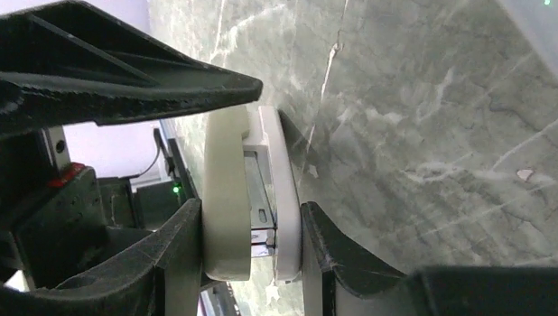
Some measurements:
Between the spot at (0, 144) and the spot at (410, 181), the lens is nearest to the spot at (410, 181).
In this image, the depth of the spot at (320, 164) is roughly 0.180 m.
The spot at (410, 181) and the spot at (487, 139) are 0.032 m apart.
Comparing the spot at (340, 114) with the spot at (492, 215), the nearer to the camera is the spot at (492, 215).
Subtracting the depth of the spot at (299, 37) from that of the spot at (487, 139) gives -0.079 m.
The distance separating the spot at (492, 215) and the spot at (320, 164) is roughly 0.088 m.
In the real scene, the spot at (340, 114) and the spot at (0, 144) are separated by 0.133 m, point to point.
